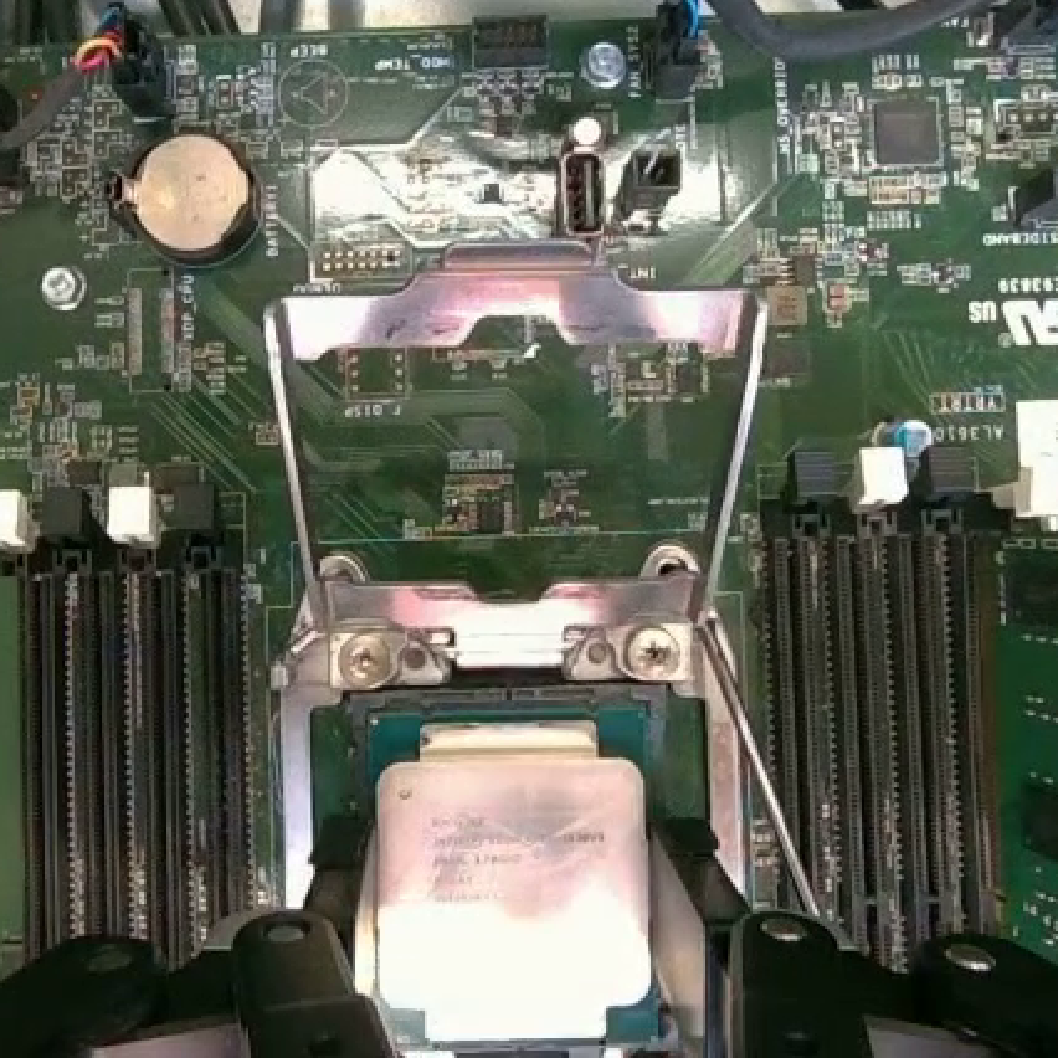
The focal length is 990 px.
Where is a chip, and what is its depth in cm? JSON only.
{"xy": [902, 120], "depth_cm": 16.8}
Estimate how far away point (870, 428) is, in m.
0.166
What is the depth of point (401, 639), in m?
0.160
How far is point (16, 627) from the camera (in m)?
0.164
